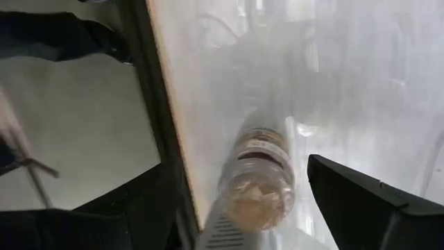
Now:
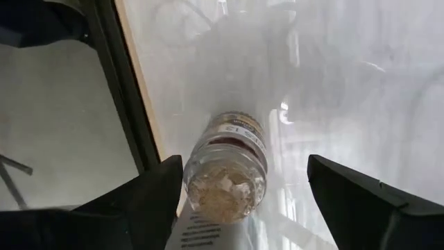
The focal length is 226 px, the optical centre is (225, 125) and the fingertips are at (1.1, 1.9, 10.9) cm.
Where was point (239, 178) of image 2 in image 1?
[269, 189]
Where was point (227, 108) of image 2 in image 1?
[252, 121]
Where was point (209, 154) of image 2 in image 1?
[240, 168]
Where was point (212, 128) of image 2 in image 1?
[241, 144]
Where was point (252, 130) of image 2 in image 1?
[277, 144]
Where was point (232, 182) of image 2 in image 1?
[262, 193]
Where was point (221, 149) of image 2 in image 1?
[251, 163]
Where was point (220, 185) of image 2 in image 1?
[252, 196]
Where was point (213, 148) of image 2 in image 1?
[243, 162]
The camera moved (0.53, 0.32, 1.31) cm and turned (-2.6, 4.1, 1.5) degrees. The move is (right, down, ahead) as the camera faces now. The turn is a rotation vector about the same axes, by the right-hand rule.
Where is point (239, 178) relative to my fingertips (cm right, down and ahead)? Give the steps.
In image 1: (269, 189)
Lens distortion: small, but the shift is too small to rely on once the turn is undone
Estimated depth ≈ 9.6 cm
Right of the camera = (x − centre x) × depth / focal length = (239 − 225) × 9.6 / 226 = 0.6 cm
Down from the camera = (y − centre y) × depth / focal length = (178 − 125) × 9.6 / 226 = 2.3 cm
From the fingertips = (right, down, depth) − fingertips = (0.6, 2.3, 9.6) − (1.1, 1.9, 10.9) = (-0.5, 0.4, -1.3) cm
Between the fingers? yes
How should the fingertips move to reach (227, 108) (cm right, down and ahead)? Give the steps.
In image 1: (252, 121)
Lens distortion: small
Without the rotation = (252, 121) rotated by (2.6, -4.1, -1.5) degrees = (235, 110)
Parallax in x = 235 − 227 = 8 px, too small to triangulate
Estimated depth ≈ 14.7 cm
Right of the camera = (x − centre x) × depth / focal length = (227 − 225) × 14.7 / 226 = 0.1 cm
Down from the camera = (y − centre y) × depth / focal length = (108 − 125) × 14.7 / 226 = -1.1 cm
From the fingertips = (right, down, depth) − fingertips = (0.1, -1.1, 14.7) − (1.1, 1.9, 10.9) = (-1.0, -3.0, 3.8) cm
Between the fingers? no
